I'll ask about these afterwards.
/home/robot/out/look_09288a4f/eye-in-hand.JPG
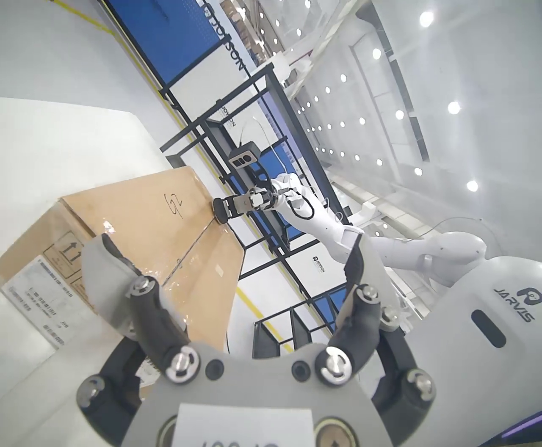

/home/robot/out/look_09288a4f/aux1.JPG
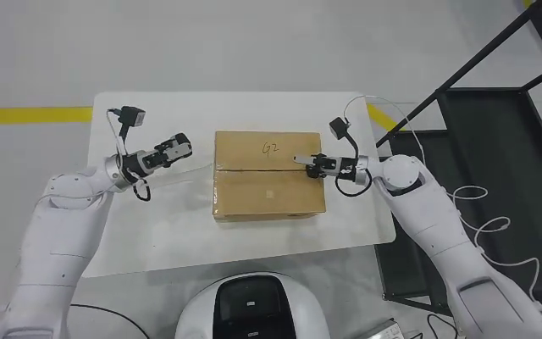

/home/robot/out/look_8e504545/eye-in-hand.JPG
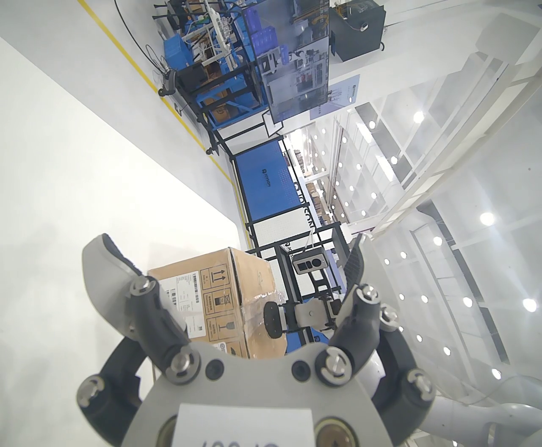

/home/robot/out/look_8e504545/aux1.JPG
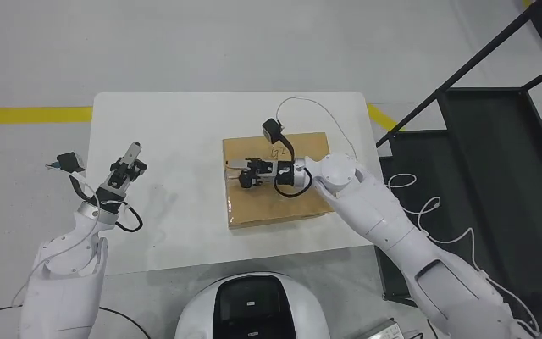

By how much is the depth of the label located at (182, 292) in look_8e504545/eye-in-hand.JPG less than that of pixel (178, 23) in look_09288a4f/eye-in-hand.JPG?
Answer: 199.9 centimetres
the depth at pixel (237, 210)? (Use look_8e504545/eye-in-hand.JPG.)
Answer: 339.2 centimetres
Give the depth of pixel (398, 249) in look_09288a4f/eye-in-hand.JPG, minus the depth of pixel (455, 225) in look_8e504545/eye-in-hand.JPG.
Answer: -362.9 centimetres
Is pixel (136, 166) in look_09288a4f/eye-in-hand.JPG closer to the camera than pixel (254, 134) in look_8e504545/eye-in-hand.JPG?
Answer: Yes
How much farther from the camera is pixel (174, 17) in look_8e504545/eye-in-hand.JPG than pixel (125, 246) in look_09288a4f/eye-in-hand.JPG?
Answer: 261.7 centimetres
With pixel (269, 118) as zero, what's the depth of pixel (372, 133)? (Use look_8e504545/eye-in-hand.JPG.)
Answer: 170.5 centimetres
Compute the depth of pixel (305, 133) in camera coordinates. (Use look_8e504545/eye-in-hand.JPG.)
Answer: 491.3 centimetres
